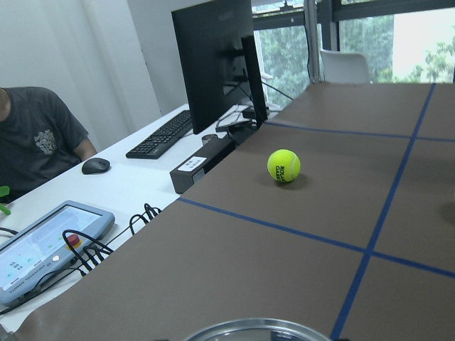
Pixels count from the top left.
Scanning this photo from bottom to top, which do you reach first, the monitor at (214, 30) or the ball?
The ball.
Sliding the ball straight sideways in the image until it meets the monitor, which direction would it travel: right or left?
Left.
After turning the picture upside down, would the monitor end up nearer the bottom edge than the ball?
Yes.
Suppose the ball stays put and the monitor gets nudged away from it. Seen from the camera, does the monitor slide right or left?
Left.
